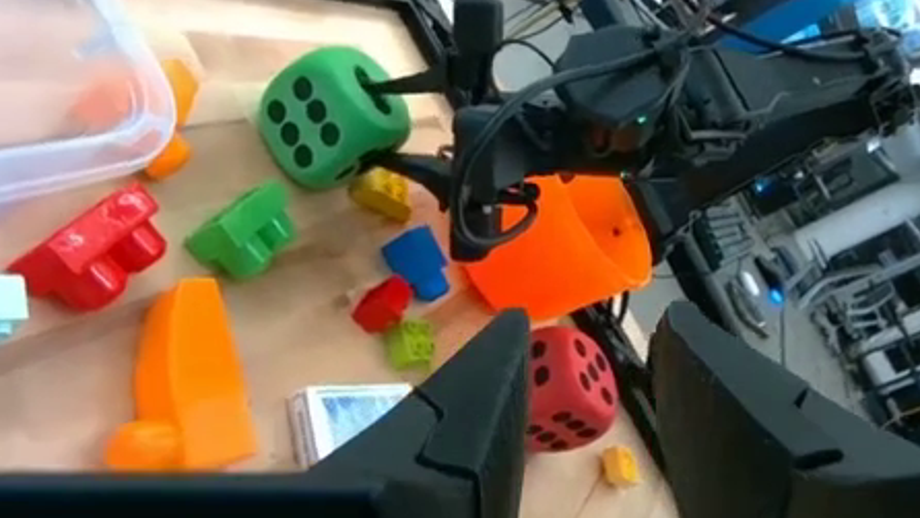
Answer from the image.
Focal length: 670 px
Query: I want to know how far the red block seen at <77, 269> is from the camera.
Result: 29.7 centimetres
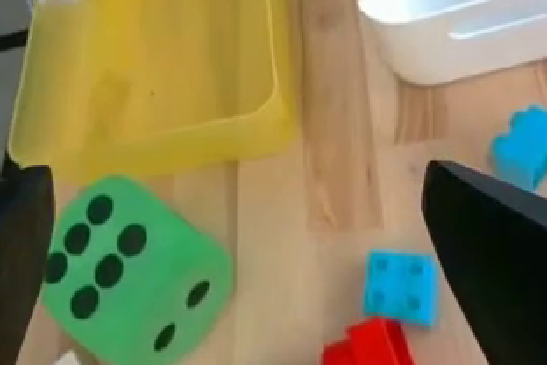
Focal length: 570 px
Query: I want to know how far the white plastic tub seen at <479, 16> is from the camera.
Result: 27.7 centimetres
